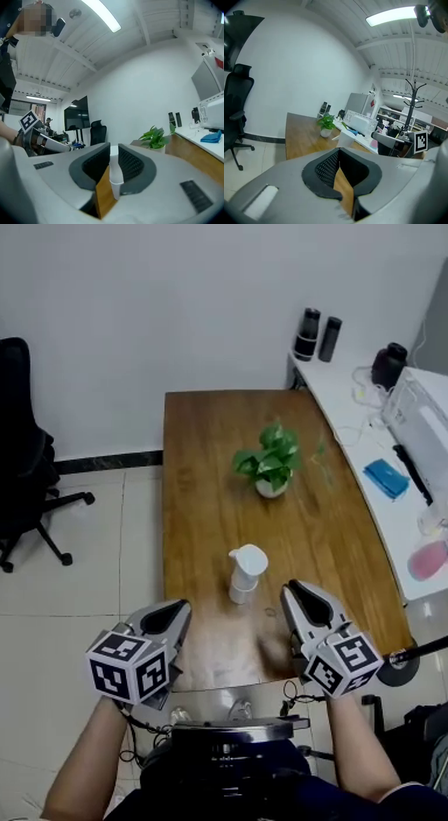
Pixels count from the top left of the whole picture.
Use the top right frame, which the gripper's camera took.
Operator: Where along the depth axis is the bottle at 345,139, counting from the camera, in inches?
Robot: 8.5in
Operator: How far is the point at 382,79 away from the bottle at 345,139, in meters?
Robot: 2.960m
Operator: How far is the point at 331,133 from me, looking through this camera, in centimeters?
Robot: 62.9cm
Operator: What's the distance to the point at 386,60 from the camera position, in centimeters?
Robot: 133.3cm
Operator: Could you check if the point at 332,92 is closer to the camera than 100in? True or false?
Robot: true
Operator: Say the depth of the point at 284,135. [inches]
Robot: 38.5in
